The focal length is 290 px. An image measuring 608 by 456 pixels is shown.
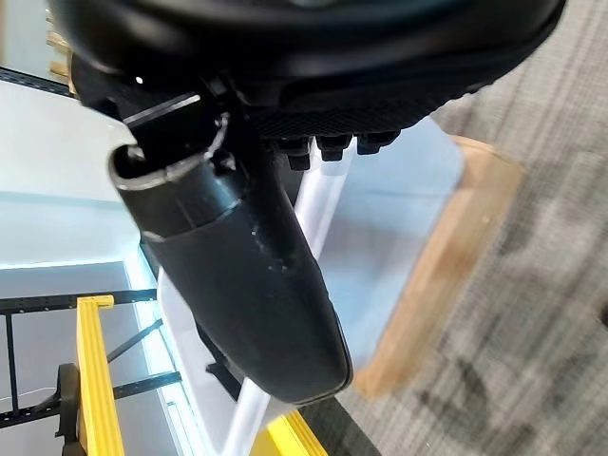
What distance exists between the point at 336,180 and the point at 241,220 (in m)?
0.230

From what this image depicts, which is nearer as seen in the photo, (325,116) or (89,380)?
(325,116)

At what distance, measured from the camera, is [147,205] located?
63mm

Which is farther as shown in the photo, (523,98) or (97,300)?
(97,300)

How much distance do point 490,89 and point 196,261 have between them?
69.8cm

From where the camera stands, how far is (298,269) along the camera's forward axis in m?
0.077

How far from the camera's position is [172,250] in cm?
6.8

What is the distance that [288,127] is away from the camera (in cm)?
7.2

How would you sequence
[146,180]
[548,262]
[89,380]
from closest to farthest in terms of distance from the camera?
1. [146,180]
2. [548,262]
3. [89,380]

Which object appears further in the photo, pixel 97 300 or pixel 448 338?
pixel 97 300

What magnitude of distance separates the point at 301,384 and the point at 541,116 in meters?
0.639

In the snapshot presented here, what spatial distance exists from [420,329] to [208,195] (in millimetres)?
578

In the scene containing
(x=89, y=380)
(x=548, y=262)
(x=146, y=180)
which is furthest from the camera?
(x=89, y=380)

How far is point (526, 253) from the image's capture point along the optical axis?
519 mm

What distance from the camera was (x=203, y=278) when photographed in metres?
0.072

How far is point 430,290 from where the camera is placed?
0.510 metres

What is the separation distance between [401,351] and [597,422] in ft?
1.004

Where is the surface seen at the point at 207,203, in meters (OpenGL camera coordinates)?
(-0.021, 0.007, -0.063)

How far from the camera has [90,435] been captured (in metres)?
0.584

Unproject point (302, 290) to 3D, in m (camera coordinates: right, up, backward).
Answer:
(0.000, -0.015, -0.079)

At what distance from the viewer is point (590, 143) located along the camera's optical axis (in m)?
0.451

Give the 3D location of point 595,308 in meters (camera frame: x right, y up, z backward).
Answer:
(0.461, -0.114, -0.447)

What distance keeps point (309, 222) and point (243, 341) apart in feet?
0.704
